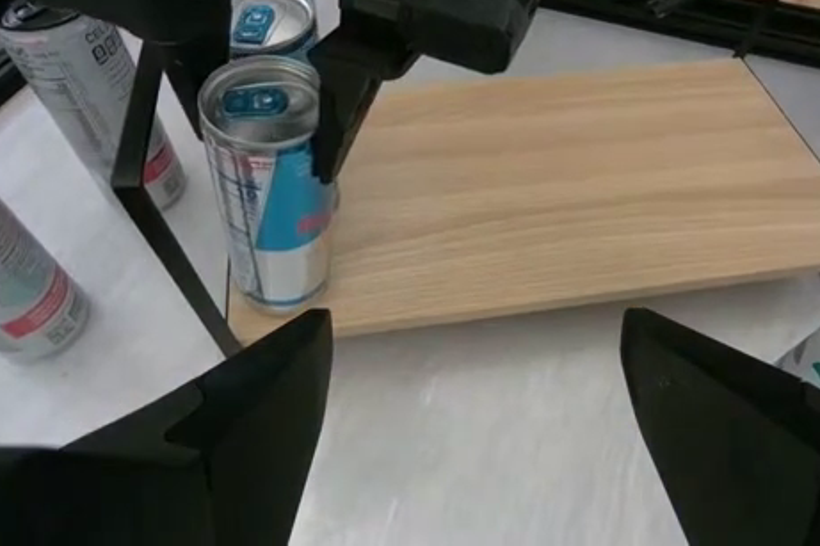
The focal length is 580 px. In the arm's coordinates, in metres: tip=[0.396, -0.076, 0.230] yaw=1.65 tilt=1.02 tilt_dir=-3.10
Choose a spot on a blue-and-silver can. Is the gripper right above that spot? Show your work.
Blue-and-silver can: pixel (258, 100)
Where the gripper would land: below the image
Error right in the image ≈ -0.071 m
Error up in the image ≈ 0.128 m
Image right, in the arm's axes = (cos(yaw), sin(yaw)) = (cos(1.65), sin(1.65)) = (-0.079, 0.997)
Image up, in the arm's axes = (-sin(yaw), cos(yaw)) = (-0.997, -0.079)
Move = error right × image right + error up × image up = -0.071 × (-0.079, 0.997) + 0.128 × (-0.997, -0.079) = (-0.122, -0.081) m
Target = tip + move = (0.396, -0.076) + (-0.122, -0.081) = (0.274, -0.157) m
Distance to move = √((-0.122)² + (-0.081)²) = 0.146 m
Lined up (within 0.02 m)? 0.146 ≥ 0.02, so no
